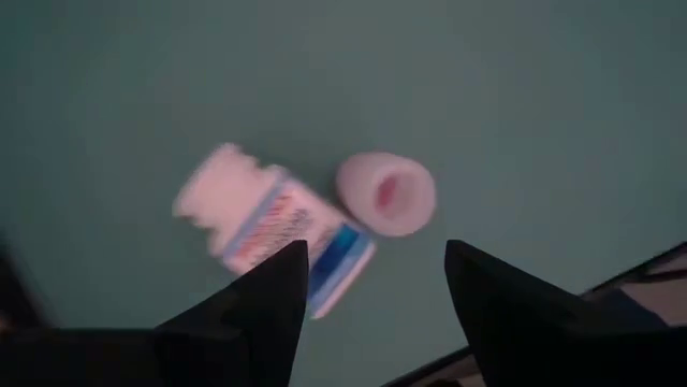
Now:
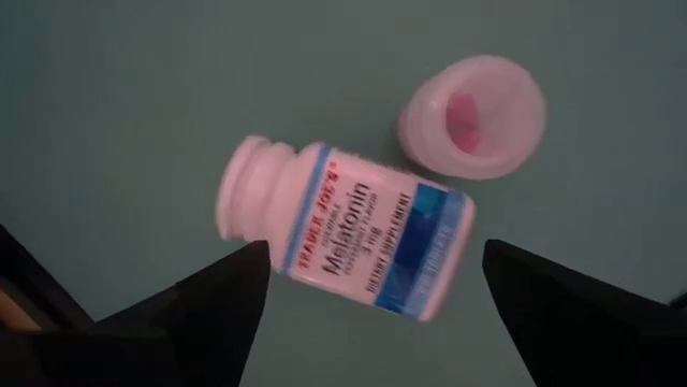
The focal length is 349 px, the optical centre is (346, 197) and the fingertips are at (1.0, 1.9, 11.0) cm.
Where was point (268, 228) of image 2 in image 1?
[222, 220]
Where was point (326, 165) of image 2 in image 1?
[283, 188]
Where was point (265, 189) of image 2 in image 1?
[230, 189]
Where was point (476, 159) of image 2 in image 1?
[385, 220]
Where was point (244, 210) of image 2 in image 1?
[208, 200]
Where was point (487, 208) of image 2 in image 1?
[384, 254]
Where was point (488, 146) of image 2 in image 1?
[395, 215]
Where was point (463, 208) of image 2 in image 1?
[366, 247]
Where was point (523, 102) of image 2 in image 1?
[424, 199]
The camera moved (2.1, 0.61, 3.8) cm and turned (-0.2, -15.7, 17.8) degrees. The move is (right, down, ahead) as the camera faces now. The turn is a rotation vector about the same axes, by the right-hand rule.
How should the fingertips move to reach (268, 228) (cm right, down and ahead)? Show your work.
In image 1: (222, 220)
Lens distortion: small
With the camera's turn undone = (222, 220) rotated by (0.2, 15.7, -17.8) degrees = (333, 238)
Parallax in x = 333 - 268 = 65 px
Pixels from centre = 333 - 346 = -13 px
Depth = (focal length · move right - pixels from centre · move ahead) / parallax = (349 · 2.1 - (-13) · 3.8) / 65 = (732.9 - (-49.4)) / 65 = 782.3 / 65 = 12.0 cm
Right of the camera = (x - centre x) · depth / focal length = (268 - 346) · 12.0 / 349 = -2.7 cm
Down from the camera = (y - centre y) · depth / focal length = (228 - 197) · 12.0 / 349 = 1.1 cm
Offset = (right, down, depth) - fingertips = (-2.7, 1.1, 12.0) - (1.0, 1.9, 11.0) = (-3.7, -0.8, 1.0) cm
Between the fingers? maybe
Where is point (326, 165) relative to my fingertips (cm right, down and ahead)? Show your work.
In image 1: (283, 188)
Lens distortion: small
With the camera's turn undone = (283, 188) rotated by (0.2, 15.7, -17.8) degrees = (378, 192)
Parallax in x = 378 - 326 = 52 px
Pixels from centre = 378 - 346 = 32 px
Depth = (focal length · move right - pixels from centre · move ahead) / parallax = (349 · 2.1 - 32 · 3.8) / 52 = (732.9 - 121.6) / 52 = 611.3 / 52 = 11.8 cm
Right of the camera = (x - centre x) · depth / focal length = (326 - 346) · 11.8 / 349 = -0.7 cm
Down from the camera = (y - centre y) · depth / focal length = (165 - 197) · 11.8 / 349 = -1.1 cm
Offset = (right, down, depth) - fingertips = (-0.7, -1.1, 11.8) - (1.0, 1.9, 11.0) = (-1.7, -3.0, 0.8) cm
Between the fingers? no
